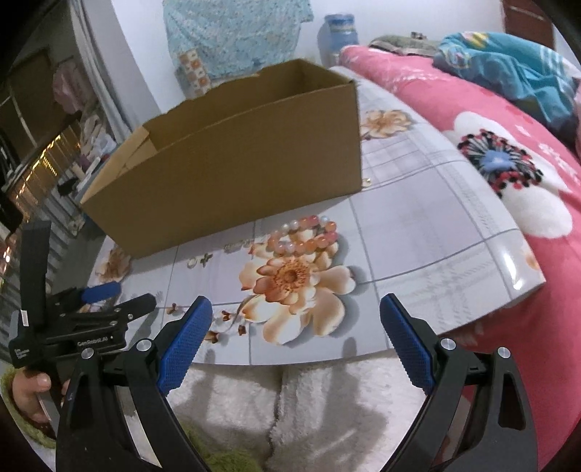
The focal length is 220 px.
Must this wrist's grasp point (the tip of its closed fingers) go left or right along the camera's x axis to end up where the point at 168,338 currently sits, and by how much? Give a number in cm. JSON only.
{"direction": "left", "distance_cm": 5.2}

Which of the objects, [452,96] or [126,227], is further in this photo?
[452,96]

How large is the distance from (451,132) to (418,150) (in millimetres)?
86

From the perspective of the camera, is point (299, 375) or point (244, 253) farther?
point (244, 253)

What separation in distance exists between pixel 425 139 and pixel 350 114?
0.459 feet

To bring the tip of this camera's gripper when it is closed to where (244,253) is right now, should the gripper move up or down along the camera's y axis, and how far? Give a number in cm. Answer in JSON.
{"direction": "up", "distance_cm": 2.3}

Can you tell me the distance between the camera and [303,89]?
0.992 feet

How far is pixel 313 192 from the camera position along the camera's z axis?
0.694ft

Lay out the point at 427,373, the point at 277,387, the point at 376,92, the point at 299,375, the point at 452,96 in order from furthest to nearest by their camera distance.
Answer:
the point at 376,92 > the point at 452,96 > the point at 277,387 > the point at 299,375 > the point at 427,373

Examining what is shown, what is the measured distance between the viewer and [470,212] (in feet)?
0.498

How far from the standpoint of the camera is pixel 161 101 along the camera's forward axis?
4.390 ft

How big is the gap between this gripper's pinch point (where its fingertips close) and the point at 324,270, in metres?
0.054

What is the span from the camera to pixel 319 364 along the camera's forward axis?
0.143m

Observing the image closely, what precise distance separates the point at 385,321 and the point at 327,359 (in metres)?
0.058

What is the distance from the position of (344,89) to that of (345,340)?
17.8cm

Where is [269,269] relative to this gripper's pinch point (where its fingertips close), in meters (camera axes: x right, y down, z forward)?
(-0.025, -0.010, 0.061)

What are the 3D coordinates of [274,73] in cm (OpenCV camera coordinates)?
(-3.5, -25.8, 27.8)

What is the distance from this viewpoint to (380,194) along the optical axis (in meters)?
0.208

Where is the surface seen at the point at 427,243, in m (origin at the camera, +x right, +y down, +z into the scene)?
(0.106, 0.004, 0.160)

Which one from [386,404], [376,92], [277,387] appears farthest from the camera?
[376,92]

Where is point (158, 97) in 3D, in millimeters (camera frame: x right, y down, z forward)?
(-1143, -1164, 1298)

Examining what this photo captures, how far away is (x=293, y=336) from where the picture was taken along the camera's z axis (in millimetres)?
151

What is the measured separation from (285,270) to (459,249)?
0.146 meters

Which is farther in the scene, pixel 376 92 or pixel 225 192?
pixel 376 92

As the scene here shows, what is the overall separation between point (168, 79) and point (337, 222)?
7.225ft

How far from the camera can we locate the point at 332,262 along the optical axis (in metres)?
0.180

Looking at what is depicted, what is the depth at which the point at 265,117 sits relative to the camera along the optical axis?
0.465 feet
